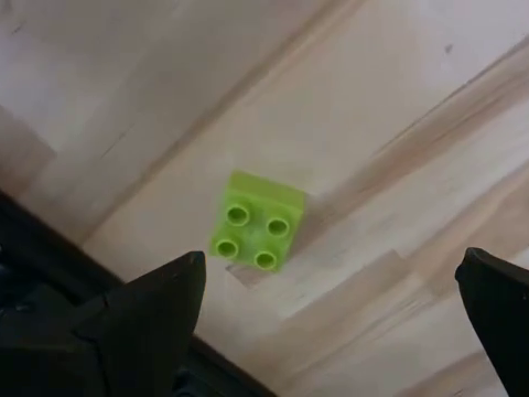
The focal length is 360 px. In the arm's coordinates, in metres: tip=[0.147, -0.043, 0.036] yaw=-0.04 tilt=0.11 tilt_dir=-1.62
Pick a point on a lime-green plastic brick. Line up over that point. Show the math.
Lime-green plastic brick: pixel (262, 210)
Where the gripper would land: (322, 192)
Gap right in the picture ≈ -0.024 m
Gap up in the picture ≈ 0.001 m
Picture right, in the arm's axes = (cos(yaw), sin(yaw)) = (cos(-0.04), sin(-0.04)) = (0.999, -0.040)
Picture up, in the arm's axes = (-sin(yaw), cos(yaw)) = (0.040, 0.999)
Move = gap right × picture right + gap up × picture up = -0.024 × (0.999, -0.040) + 0.001 × (0.040, 0.999) = (-0.024, 0.002) m
Goal = tip + move = (0.147, -0.043) + (-0.024, 0.002) = (0.123, -0.041) m
Distance to move = √((-0.024)² + 0.002²) = 0.024 m
Lined up already (within 0.02 m)? 0.024 ≥ 0.02, so no
